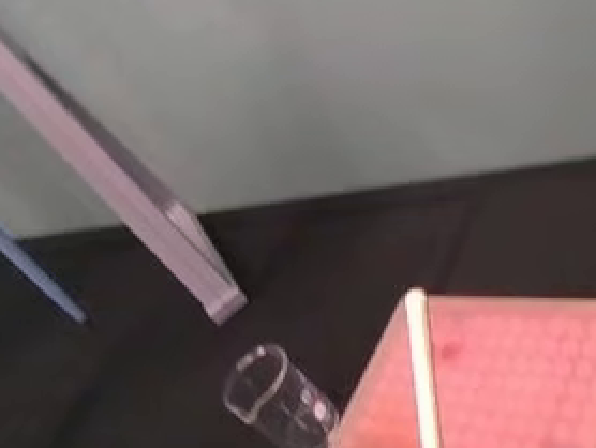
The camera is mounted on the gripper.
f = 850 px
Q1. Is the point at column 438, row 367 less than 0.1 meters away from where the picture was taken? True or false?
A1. false

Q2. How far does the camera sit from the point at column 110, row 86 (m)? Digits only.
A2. 1.104

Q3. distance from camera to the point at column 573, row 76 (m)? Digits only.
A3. 0.769

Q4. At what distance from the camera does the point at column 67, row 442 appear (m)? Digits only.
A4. 0.581

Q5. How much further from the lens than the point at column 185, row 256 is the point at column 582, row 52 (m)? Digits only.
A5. 0.198

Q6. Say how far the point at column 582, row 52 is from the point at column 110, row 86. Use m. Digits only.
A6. 0.611

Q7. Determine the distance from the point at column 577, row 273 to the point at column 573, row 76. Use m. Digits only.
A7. 0.413

